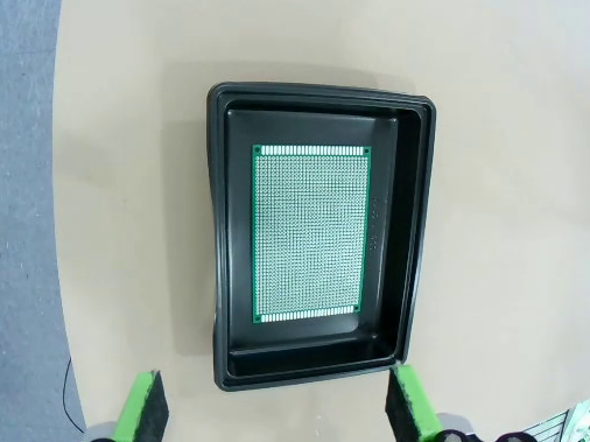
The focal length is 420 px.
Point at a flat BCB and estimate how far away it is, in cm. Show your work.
Location: (310, 231)
Edges: (311, 146), (311, 317)
Apparent span = 317 - 146 = 171 px
True span ≈ 11.7 cm
Distance = focal length · true span / apparent span = 420 · 11.7 / 171 = 28.7 cm
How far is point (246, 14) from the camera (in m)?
0.225
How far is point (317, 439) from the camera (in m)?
0.333
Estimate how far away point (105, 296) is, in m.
0.253
